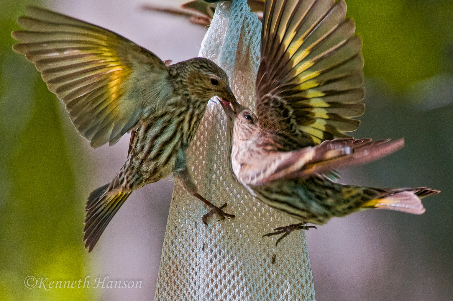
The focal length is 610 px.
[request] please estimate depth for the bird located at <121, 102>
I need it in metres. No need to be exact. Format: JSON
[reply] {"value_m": 0.23}
